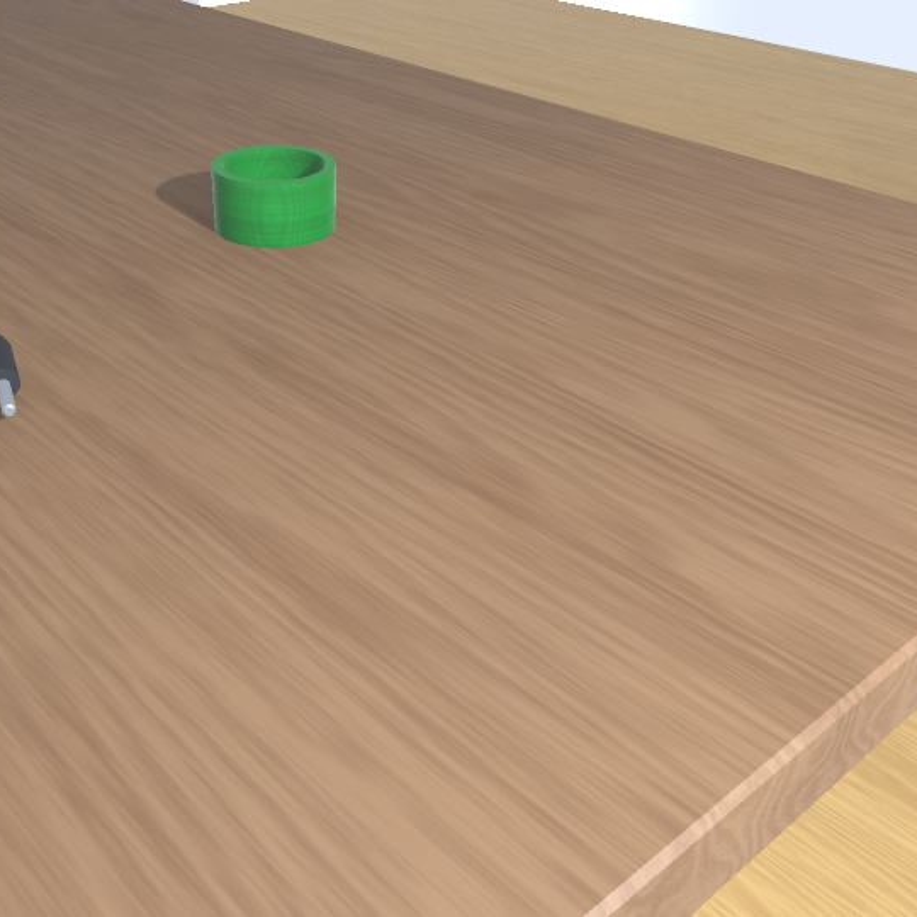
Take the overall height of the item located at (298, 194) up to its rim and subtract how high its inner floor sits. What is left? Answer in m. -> About 0.024 metres
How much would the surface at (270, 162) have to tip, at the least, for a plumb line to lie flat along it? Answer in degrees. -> About 0°
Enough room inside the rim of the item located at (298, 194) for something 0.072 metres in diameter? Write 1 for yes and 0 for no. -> 0
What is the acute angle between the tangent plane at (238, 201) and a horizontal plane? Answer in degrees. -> About 90°
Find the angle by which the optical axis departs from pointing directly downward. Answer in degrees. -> About 58°
